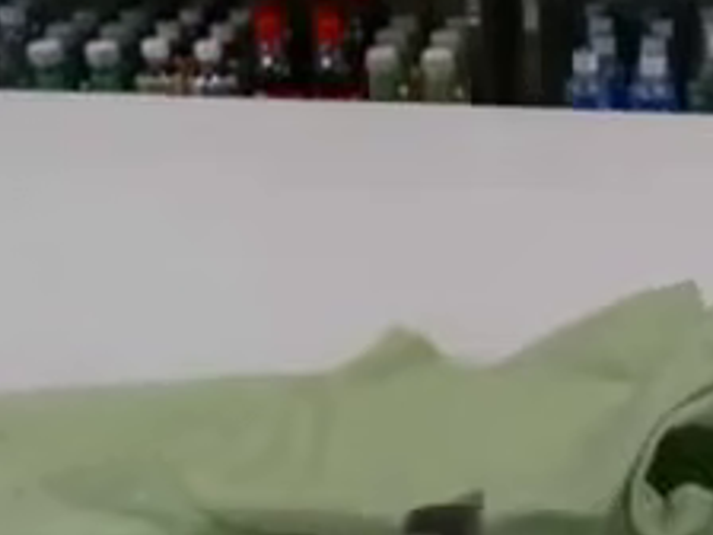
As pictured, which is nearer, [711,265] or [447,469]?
[447,469]

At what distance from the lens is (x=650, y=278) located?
16.37 inches

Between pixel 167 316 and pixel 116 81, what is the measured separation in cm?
105.6

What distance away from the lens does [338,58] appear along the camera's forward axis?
1335 mm

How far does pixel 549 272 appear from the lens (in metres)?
0.429

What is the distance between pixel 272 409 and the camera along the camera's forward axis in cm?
35.2

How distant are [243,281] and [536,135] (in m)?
0.180

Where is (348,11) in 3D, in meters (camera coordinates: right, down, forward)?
(-0.004, -0.329, 1.401)

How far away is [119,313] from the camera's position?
1.437 ft

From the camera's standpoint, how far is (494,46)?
1179 millimetres

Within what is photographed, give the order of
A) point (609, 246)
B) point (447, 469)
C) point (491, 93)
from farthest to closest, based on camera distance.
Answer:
point (491, 93)
point (609, 246)
point (447, 469)

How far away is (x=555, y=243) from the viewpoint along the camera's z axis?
44.8cm

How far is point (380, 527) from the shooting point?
29.6cm

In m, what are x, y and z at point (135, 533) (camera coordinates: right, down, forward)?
(-0.060, 0.075, 0.315)

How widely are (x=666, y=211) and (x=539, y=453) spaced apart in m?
0.198

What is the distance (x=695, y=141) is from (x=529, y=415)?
0.845ft

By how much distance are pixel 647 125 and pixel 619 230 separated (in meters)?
0.112

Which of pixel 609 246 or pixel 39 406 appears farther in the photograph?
pixel 609 246

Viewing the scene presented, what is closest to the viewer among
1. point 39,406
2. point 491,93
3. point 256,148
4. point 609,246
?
point 39,406

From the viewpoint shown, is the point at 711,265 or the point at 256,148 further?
the point at 256,148

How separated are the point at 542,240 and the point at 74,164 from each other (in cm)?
23.9

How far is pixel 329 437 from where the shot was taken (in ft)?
1.089

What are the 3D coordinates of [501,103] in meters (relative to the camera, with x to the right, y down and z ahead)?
(0.169, -0.189, 1.219)
